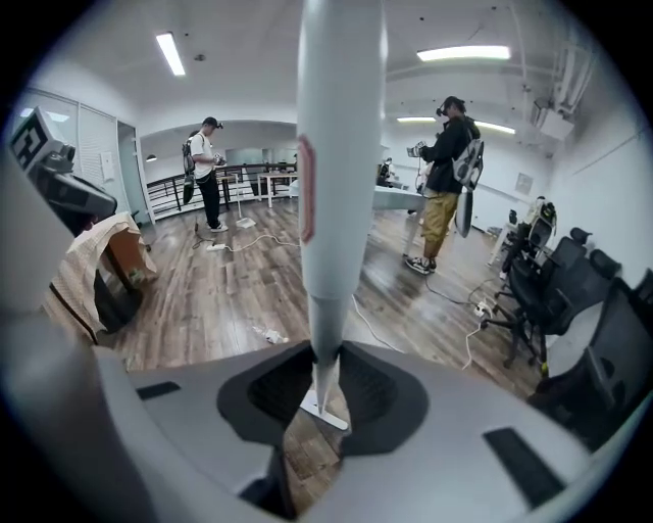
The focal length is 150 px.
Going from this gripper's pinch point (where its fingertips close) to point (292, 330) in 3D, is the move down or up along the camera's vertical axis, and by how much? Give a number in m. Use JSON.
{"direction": "down", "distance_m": 0.346}

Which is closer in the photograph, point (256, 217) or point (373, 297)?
point (373, 297)

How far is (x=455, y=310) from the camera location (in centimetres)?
108.2

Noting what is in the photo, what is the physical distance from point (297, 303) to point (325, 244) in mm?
1081

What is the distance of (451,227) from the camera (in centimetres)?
334.6

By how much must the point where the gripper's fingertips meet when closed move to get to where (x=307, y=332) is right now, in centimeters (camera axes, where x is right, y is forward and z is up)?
(-11.4, 78.6, -35.4)

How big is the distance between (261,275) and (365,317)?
945 mm

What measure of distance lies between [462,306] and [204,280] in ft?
7.766

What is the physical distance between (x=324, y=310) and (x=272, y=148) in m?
6.304

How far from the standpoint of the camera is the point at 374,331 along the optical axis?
92.5 centimetres

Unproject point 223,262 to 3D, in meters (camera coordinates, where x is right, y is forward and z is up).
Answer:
(-1.091, 1.448, 0.040)

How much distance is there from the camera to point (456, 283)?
1.403 meters

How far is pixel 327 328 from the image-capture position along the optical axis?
83mm

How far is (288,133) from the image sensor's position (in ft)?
14.407

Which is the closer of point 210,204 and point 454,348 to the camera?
point 454,348

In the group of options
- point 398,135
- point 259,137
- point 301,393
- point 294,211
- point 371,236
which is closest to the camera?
point 301,393

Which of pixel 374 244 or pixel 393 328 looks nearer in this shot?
pixel 393 328

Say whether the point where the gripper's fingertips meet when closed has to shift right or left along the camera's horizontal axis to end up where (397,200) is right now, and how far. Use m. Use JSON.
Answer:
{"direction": "right", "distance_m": 0.590}

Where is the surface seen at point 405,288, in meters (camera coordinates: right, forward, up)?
(0.705, 1.296, -0.206)

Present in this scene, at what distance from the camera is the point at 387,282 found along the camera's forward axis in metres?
1.357

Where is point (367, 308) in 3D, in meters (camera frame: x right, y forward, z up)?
(0.295, 1.083, -0.316)

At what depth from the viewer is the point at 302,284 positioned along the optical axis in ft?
4.125

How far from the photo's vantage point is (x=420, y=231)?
275.5 cm

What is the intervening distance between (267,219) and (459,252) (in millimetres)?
3392

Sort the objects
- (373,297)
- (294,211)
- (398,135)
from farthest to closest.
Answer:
(398,135) → (294,211) → (373,297)

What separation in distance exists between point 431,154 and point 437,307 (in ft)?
4.420

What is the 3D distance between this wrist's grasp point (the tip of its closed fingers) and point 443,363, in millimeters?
1088
